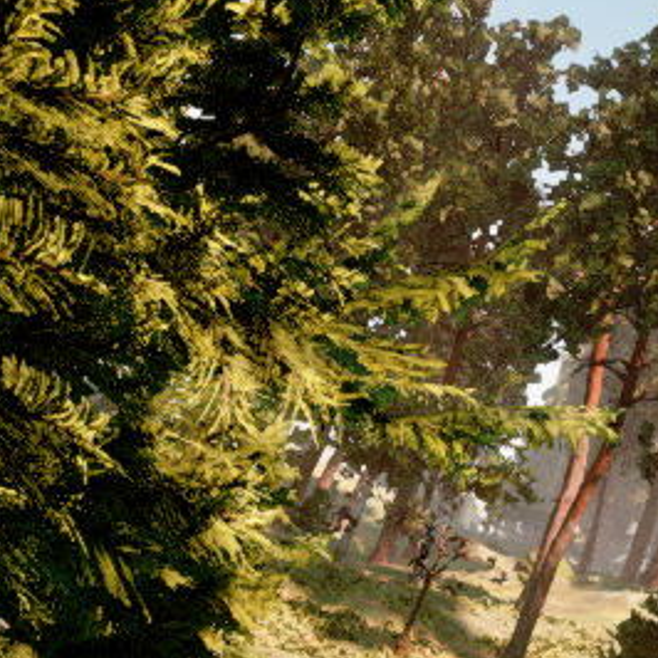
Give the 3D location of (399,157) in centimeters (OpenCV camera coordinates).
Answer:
(301, -746, 3771)

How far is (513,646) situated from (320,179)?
27.4m

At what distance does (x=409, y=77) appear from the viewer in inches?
1538

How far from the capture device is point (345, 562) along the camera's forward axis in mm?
44389

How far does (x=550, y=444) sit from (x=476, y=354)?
43019 millimetres

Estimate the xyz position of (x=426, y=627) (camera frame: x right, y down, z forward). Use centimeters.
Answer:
(382, 1190, 3034)

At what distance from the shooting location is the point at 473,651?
30033mm

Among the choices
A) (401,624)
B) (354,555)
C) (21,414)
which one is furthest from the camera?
(354,555)

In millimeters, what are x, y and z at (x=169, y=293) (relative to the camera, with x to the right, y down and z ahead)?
(-399, -77, 1958)

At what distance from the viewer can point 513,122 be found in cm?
5121

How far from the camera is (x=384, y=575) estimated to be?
40.3m

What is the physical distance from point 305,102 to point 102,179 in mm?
821

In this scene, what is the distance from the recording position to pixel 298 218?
2.79 meters

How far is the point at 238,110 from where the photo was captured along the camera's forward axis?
2.45m

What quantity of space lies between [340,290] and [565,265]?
33966mm

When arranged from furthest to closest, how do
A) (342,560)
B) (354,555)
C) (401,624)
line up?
(354,555) → (342,560) → (401,624)

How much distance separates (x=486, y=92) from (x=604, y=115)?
495 inches

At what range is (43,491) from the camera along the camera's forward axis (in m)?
1.35

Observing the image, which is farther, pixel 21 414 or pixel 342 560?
pixel 342 560

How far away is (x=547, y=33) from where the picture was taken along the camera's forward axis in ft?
176

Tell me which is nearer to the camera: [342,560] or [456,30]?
[342,560]

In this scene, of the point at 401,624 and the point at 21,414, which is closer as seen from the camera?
the point at 21,414

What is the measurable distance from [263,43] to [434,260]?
51.5 meters
